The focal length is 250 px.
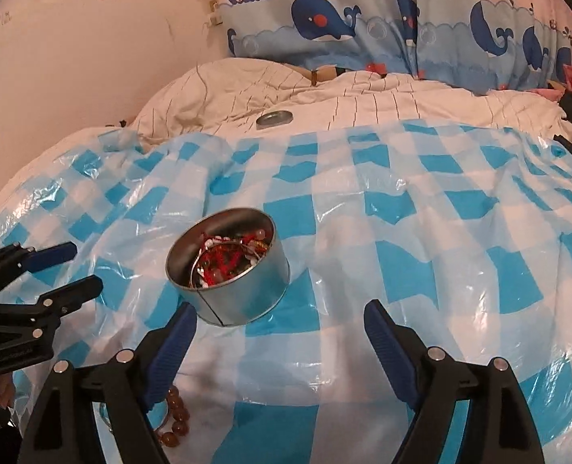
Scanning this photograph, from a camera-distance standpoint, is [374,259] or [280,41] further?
[280,41]

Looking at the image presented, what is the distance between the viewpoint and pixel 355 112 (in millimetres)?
554

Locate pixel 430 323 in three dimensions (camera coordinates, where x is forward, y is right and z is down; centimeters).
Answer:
(11.0, 7.8, 4.8)

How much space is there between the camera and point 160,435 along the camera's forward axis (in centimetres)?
10.9

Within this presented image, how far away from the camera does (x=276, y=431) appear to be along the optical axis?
0.109 m

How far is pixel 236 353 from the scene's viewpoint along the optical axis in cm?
16.0

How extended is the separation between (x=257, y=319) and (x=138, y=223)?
0.186 metres

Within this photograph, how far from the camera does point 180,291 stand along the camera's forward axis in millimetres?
169

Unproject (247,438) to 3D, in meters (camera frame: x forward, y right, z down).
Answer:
(0.107, -0.022, 0.122)

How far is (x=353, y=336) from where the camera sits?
0.138 meters

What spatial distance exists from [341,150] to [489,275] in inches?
11.24

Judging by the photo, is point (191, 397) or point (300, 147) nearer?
point (191, 397)

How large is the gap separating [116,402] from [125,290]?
22.2 cm

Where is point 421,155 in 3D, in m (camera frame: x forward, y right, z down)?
(0.319, 0.203, -0.115)

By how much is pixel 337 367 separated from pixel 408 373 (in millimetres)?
78

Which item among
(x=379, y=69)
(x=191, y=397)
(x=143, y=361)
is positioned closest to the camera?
(x=143, y=361)

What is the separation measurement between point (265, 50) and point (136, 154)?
0.712m

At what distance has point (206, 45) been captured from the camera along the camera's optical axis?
2.856 ft

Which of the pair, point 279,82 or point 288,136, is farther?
point 279,82

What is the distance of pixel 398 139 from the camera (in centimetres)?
34.0

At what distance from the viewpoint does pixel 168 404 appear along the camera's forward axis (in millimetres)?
133

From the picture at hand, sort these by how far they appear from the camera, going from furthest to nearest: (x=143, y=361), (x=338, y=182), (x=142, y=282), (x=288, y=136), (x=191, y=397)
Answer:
(x=288, y=136) > (x=338, y=182) > (x=142, y=282) > (x=191, y=397) > (x=143, y=361)

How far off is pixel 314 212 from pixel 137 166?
0.418 meters
